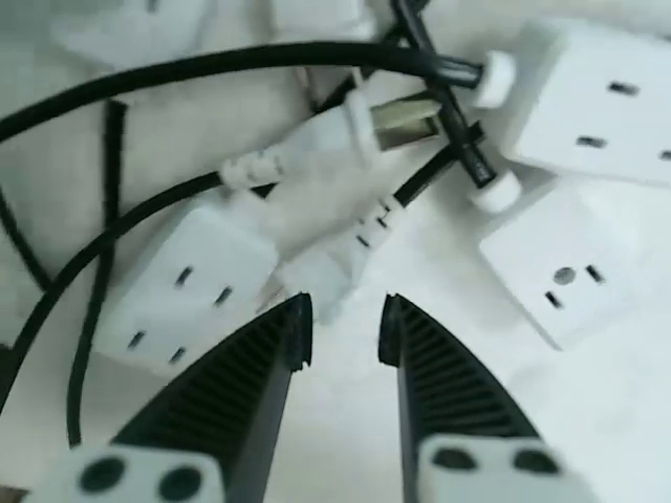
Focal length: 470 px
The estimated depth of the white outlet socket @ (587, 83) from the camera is 0.101 m.
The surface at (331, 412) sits 0.179 m from the camera.
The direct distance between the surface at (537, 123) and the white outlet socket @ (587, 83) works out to 0.012 m.
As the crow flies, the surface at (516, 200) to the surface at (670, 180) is 0.034 m.
